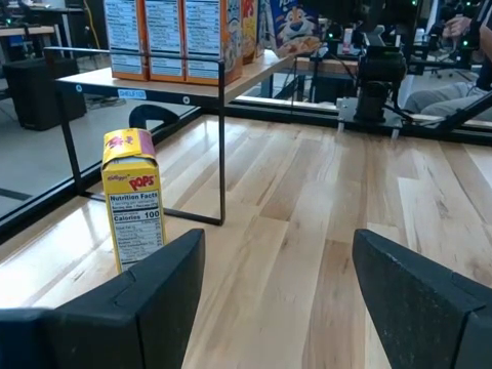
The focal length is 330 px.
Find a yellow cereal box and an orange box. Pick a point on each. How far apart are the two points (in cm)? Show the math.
Yellow cereal box: at (129, 172), depth ~ 24.0 cm
Orange box: at (213, 15), depth ~ 31.9 cm
Gap in the image plane ~ 16.3 cm
Depth gap = 31.9 - 24.0 = 7.9 cm
Distance = sqrt(gap in the image plane**2 + depth gap**2) = sqrt(16.3**2 + 7.9**2) = 18.1 cm
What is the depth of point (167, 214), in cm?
40.4
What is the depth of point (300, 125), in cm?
72.3
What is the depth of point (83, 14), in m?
3.58
